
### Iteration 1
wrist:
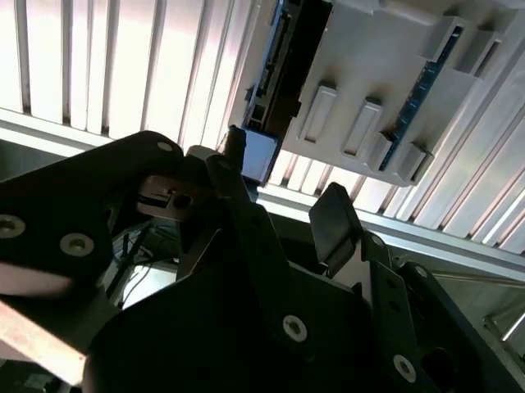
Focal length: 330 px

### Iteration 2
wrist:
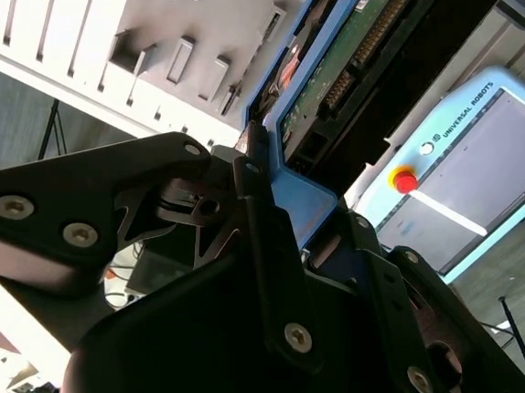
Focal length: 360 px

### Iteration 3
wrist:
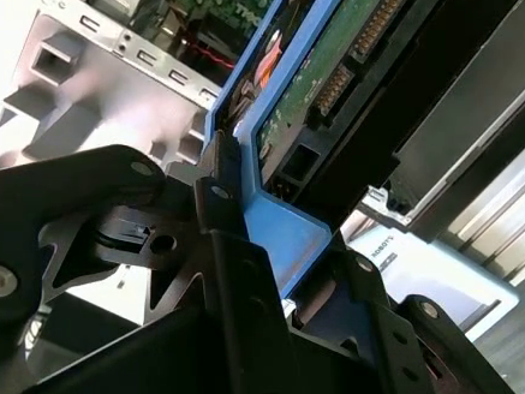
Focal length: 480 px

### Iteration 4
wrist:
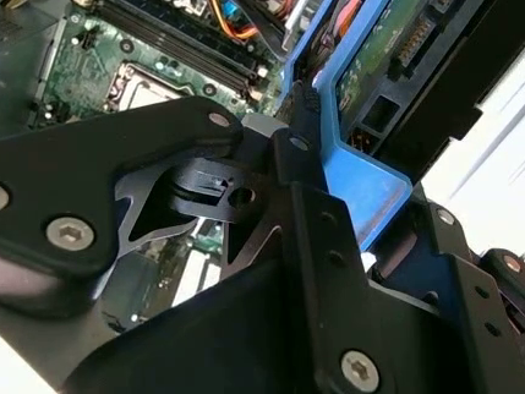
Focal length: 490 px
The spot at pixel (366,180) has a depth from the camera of 12.5 centimetres.
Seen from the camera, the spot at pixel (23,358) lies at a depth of 6.8 centimetres.
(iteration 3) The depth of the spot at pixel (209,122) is 22.6 centimetres.
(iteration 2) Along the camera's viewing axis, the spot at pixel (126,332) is 6.2 centimetres out.
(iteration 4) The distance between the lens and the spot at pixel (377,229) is 13.3 centimetres.
